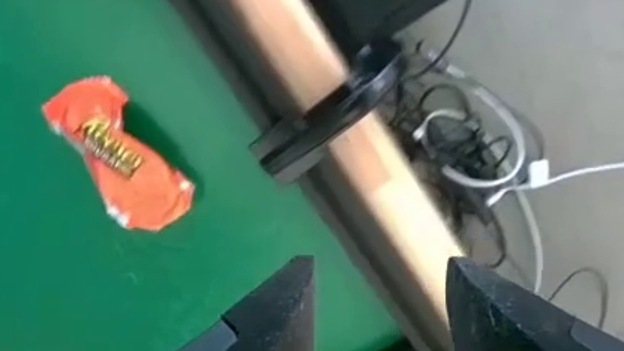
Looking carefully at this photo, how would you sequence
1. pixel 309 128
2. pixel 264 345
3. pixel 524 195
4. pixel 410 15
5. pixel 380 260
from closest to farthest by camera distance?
pixel 264 345, pixel 309 128, pixel 380 260, pixel 410 15, pixel 524 195

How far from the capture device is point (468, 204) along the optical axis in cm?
107.4

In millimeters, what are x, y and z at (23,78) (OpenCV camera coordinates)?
(-137, -46, 243)

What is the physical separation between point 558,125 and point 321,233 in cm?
95.4

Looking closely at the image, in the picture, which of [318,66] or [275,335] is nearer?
[275,335]

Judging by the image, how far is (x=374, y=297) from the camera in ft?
0.875

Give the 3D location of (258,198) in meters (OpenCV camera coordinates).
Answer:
(-0.027, 0.012, 0.253)

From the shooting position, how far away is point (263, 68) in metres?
0.219

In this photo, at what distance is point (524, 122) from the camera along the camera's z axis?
3.398 ft

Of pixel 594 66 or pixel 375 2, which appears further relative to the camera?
pixel 594 66

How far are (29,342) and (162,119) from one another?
0.160 meters

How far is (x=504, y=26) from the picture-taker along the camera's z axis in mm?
988

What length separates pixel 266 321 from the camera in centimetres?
7.4

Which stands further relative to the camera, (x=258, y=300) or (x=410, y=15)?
(x=410, y=15)

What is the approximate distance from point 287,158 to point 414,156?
2.831 ft

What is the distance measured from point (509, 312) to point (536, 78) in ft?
3.486

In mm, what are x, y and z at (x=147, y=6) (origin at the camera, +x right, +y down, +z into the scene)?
(-74, -76, 230)

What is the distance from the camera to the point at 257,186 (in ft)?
0.825

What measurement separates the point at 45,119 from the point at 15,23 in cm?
4.4

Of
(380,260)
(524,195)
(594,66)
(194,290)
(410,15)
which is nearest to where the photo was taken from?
(380,260)

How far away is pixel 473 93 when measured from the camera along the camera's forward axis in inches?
40.27

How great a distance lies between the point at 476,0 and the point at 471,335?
1017 millimetres

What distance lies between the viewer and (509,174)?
105.0 cm
